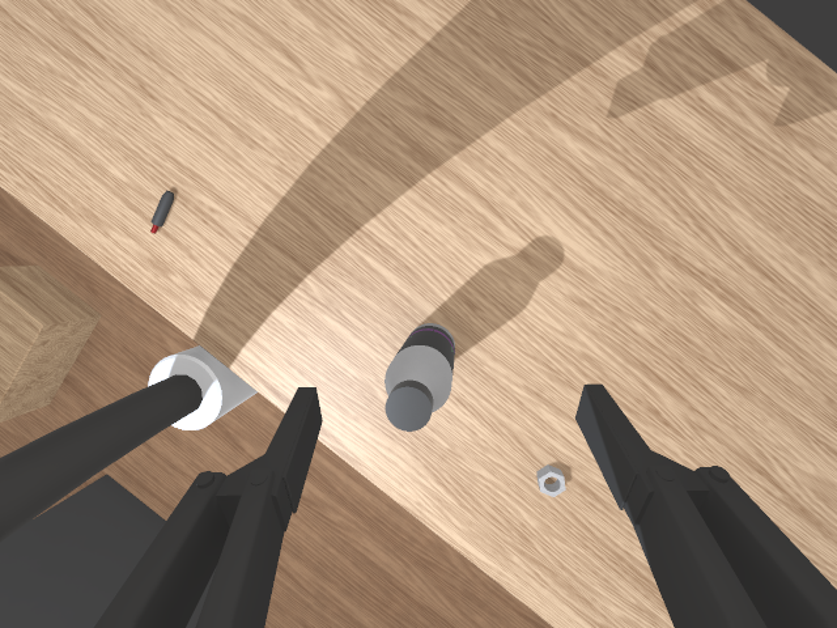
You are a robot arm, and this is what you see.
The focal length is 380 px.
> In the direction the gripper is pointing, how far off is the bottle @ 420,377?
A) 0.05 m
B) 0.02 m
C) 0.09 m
C
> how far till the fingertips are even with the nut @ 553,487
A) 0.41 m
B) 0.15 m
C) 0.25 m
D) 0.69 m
B
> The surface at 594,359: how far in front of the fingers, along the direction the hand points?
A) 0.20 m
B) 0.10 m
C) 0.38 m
A
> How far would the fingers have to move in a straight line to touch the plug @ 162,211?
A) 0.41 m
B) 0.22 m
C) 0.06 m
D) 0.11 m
A
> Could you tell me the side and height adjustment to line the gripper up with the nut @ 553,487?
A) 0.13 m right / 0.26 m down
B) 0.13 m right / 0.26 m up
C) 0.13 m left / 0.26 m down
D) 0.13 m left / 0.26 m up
A
